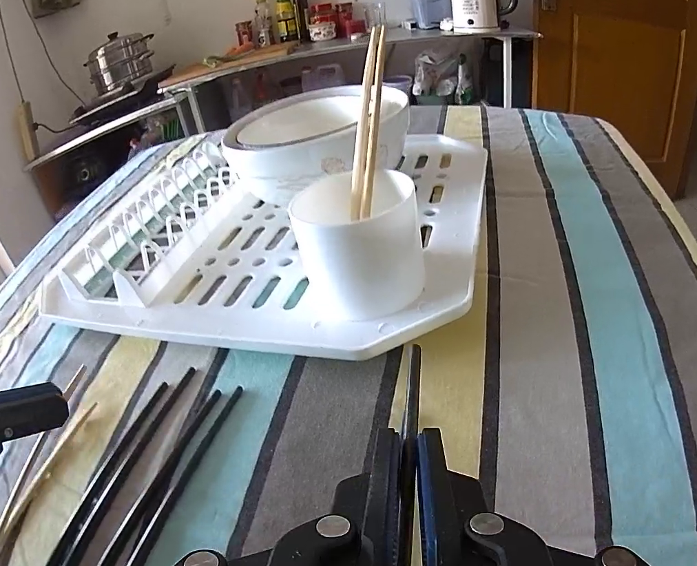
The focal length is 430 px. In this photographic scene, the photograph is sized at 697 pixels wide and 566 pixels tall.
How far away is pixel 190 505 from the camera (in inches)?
6.83

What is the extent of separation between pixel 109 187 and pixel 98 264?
31.3 cm

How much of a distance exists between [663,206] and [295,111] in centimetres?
34.6

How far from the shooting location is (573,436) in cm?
16.6

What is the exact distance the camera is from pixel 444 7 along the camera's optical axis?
1235 millimetres

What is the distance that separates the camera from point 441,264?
0.832 feet

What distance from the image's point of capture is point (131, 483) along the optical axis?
0.187 meters

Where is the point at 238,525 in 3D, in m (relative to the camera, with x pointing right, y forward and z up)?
(-0.052, 0.163, -0.106)

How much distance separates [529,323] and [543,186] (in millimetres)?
175

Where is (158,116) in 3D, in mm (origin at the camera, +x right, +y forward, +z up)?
(-666, 1286, 587)

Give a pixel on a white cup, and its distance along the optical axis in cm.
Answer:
[358,259], 20.7 cm

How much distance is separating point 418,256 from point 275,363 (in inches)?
3.87

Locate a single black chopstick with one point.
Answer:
[412, 383]

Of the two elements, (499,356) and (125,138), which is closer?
(499,356)

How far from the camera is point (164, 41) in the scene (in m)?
1.465

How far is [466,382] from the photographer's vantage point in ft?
0.664

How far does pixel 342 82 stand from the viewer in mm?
1498

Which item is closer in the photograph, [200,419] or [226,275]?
[200,419]

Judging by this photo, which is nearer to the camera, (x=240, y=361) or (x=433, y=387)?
(x=433, y=387)
